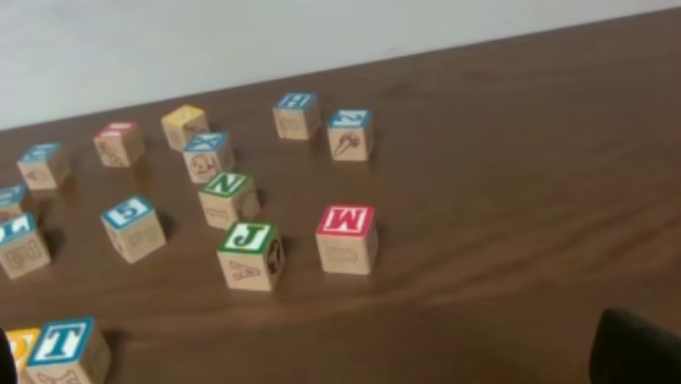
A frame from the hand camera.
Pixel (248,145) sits 49.7cm from the camera.
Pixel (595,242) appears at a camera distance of 34.5cm.
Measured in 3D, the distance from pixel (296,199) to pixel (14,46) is 37.2cm.
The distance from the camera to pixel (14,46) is 56.1cm.
